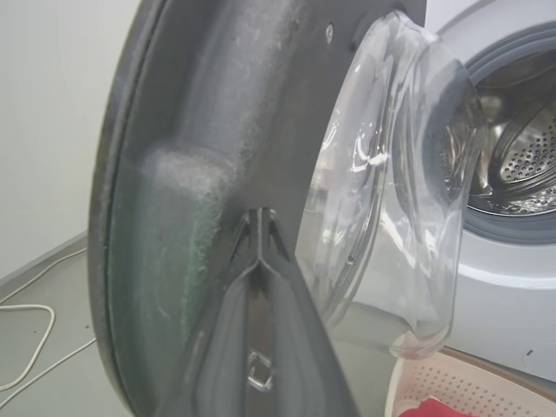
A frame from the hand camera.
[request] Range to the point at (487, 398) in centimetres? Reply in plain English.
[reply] It's about 50.9 centimetres away.
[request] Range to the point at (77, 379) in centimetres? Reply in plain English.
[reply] It's about 58.2 centimetres away.
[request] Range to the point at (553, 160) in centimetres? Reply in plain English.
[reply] It's about 73.4 centimetres away.
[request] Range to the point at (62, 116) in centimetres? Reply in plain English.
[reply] It's about 73.7 centimetres away.
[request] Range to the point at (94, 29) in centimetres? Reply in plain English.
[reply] It's about 70.8 centimetres away.
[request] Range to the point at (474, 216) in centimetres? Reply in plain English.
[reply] It's about 52.3 centimetres away.
